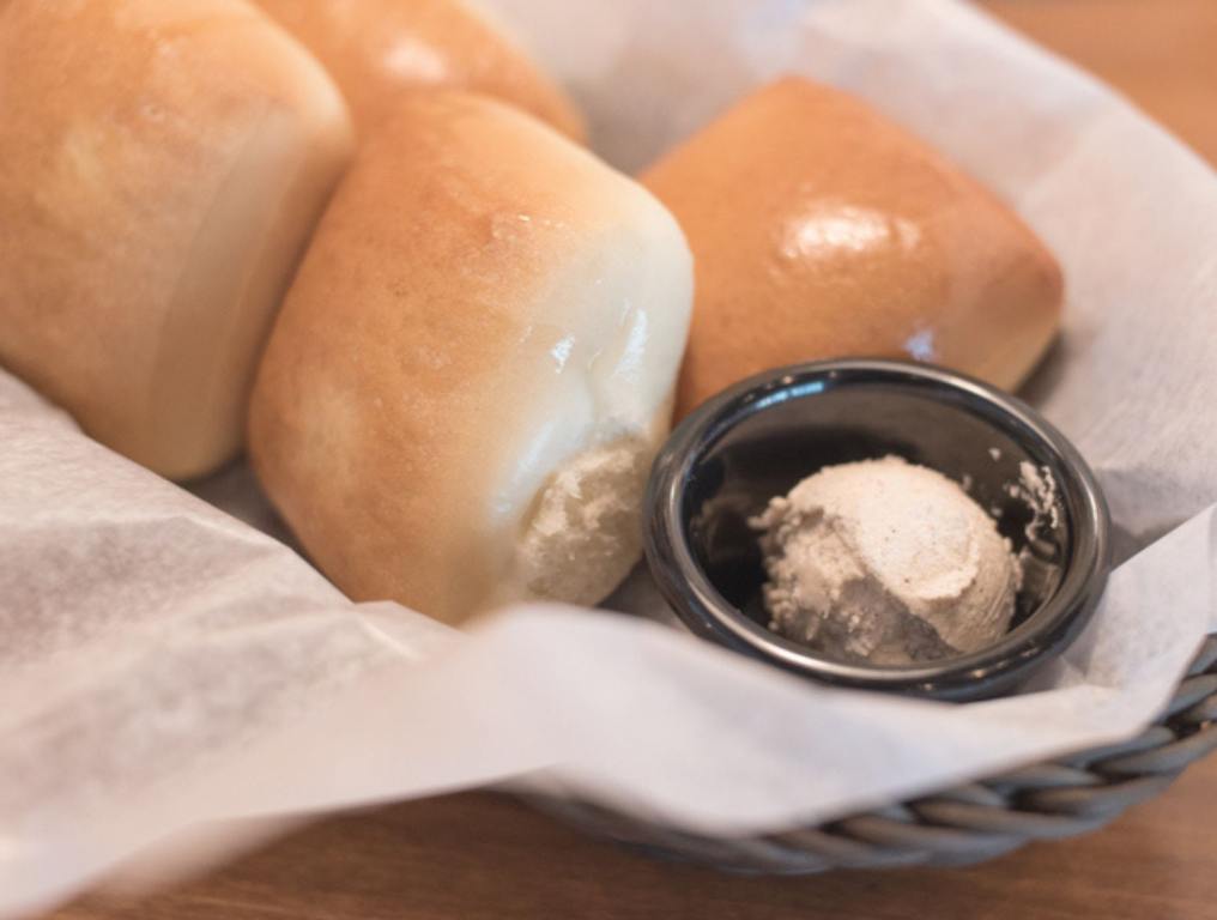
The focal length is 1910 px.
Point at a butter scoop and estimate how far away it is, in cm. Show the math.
Location: (886, 563)
Opposite edges: (762, 542), (1017, 588)
Span in pixels = √((1017 - 762)² + (588 - 542)²) = 259 px
Actual span ≈ 3.5 cm
Depth = focal length × actual span / span in pixels = 1910 × 3.5 / 259 = 25.8 cm
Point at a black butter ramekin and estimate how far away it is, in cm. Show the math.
Location: (851, 430)
Opposite edges: (651, 480), (1107, 539)
Span in pixels = √((1107 - 651)² + (539 - 480)²) = 460 px
Actual span ≈ 6.5 cm
Depth = focal length × actual span / span in pixels = 1910 × 6.5 / 460 = 27.0 cm
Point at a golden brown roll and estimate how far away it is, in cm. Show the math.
Location: (472, 365)
Opposite edges: (429, 613), (524, 113)
Span in pixels = √((524 - 429)² + (613 - 113)²) = 509 px
Actual span ≈ 7.1 cm
Depth = focal length × actual span / span in pixels = 1910 × 7.1 / 509 = 26.6 cm
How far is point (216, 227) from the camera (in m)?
0.28
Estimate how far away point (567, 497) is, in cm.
26.5
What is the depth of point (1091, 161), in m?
0.32
